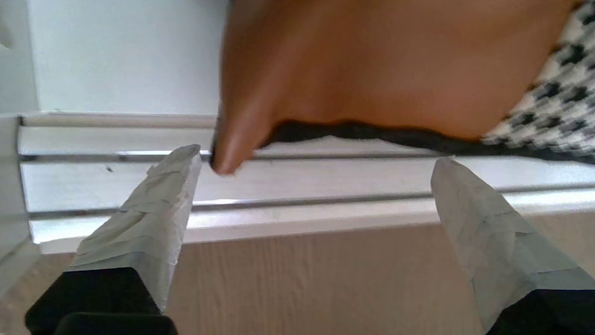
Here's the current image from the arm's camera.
The distance from the camera to the spot at pixel 438,280 comes out to 19.5 inches.
The estimated depth of the spot at pixel 204,34 from the camera is 8.4 inches.
From the lens, the spot at pixel 357,261 is about 17.4 inches away.
Between the spot at pixel 215,249 and the spot at pixel 327,300, the lens is nearest to the spot at pixel 215,249.
Measured from the camera, the closer of the spot at pixel 87,32 and the spot at pixel 385,333 is the spot at pixel 87,32.
